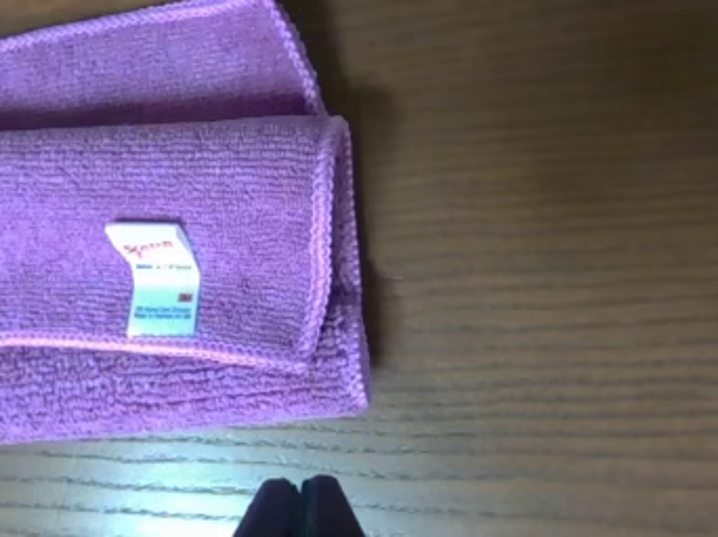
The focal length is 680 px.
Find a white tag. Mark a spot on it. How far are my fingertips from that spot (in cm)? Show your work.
Where the fingertips would meet: at (294, 532), depth ≈ 9.5 cm
White tag: at (150, 244), depth ≈ 18.3 cm
Forward = object depth − fingertip depth = 18.3 − 9.5 = 8.8 cm
Right of the fingertips ≈ -3.9 cm
Down from the fingertips ≈ -4.5 cm
Straight-line distance = √(forward² + right² + down²) = √(8.8² + (-3.9)² + (-4.5)²) = 10.6 cm
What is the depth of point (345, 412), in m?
0.184
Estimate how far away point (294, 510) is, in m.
0.082
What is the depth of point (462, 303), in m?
0.194
